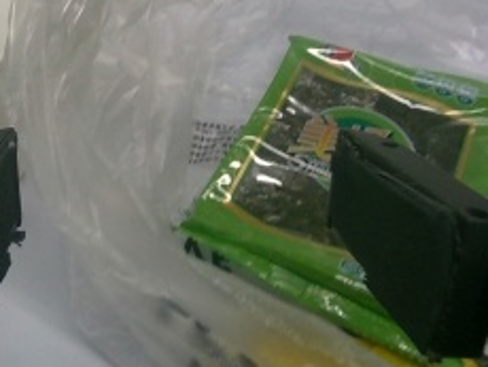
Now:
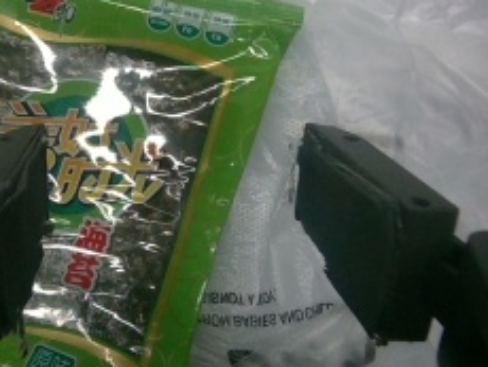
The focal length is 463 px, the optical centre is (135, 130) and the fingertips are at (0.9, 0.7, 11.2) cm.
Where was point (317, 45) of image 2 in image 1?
out of view
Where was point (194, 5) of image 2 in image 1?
[448, 78]
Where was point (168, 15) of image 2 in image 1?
[429, 81]
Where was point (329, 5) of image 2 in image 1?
out of view
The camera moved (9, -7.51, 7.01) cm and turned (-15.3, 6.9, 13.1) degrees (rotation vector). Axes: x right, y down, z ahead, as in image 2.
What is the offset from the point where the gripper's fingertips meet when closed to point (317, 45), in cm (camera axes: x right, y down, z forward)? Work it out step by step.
Match in image 1: out of view, so can't triangulate
Depth by eye: about 15.6 cm
Right of the camera = (x - centre x) * depth / focal length = (317 - 135) * 15.6 / 463 = 6.1 cm
Down from the camera = (y - centre y) * depth / focal length = (45 - 130) * 15.6 / 463 = -2.9 cm
Offset = (right, down, depth) - fingertips = (6.1, -2.9, 15.6) - (0.9, 0.7, 11.2) = (5.2, -3.6, 4.4) cm
Is that point where the fingertips would close? no
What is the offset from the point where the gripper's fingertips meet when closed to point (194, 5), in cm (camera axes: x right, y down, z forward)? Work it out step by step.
Match in image 1: (448, 78)
Lens distortion: small
With the camera's turn undone = (448, 78) rotated by (15.3, -6.9, -13.1) degrees = (362, -112)
Shift in x = 362 - 194 = 168 px
Pixels from centre = 362 - 135 = 227 px
Depth = (focal length * move right - pixels from centre * move ahead) / shift = (463 * 9 - 227 * 7.01) / 168 = (4167 - 1591.27) / 168 = 2575.73 / 168 = 15.3 cm
Right of the camera = (x - centre x) * depth / focal length = (194 - 135) * 15.3 / 463 = 1.9 cm
Down from the camera = (y - centre y) * depth / focal length = (5 - 130) * 15.3 / 463 = -4.1 cm
Offset = (right, down, depth) - fingertips = (1.9, -4.1, 15.3) - (0.9, 0.7, 11.2) = (1.0, -4.8, 4.1) cm
Is that point where the fingertips would close? no
